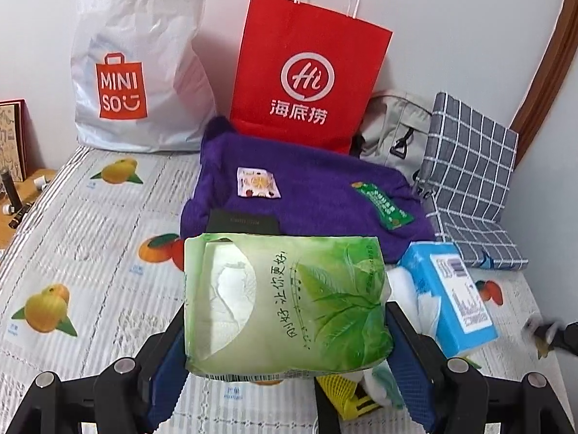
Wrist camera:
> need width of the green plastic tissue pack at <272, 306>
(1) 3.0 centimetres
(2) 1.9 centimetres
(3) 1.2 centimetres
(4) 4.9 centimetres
(4) 4.9 centimetres
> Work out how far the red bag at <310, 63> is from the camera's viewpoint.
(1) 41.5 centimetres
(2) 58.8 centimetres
(1) 41.5 centimetres
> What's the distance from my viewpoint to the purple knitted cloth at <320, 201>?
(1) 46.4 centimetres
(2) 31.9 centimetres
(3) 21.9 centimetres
(1) 46.4 centimetres
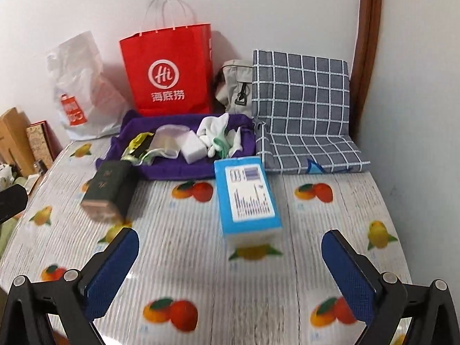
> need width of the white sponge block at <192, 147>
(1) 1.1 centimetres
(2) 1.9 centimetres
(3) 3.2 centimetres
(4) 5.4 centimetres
(4) 5.4 centimetres
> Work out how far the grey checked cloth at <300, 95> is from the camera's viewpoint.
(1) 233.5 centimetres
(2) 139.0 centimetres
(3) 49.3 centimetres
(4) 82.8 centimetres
(3) 49.3 centimetres
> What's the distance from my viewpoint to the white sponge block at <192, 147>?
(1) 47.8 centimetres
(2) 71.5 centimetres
(1) 47.8 centimetres
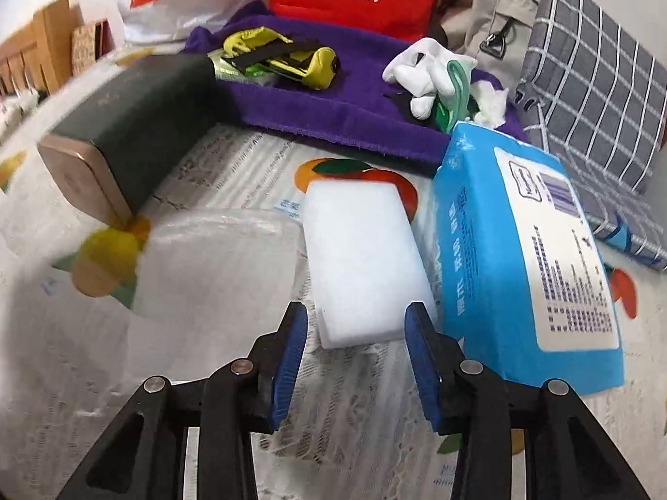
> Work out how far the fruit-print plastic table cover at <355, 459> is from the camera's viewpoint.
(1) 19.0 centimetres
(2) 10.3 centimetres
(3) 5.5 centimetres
(2) 10.3 centimetres
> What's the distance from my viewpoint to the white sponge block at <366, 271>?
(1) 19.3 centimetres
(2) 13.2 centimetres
(2) 13.2 centimetres
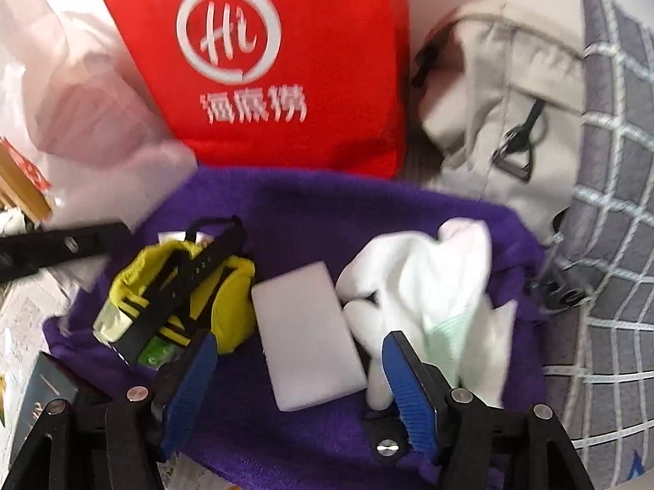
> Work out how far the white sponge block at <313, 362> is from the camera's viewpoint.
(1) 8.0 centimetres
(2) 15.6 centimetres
(2) 15.6 centimetres
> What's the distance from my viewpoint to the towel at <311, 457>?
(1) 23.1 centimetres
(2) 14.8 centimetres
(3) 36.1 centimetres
(2) 14.8 centimetres
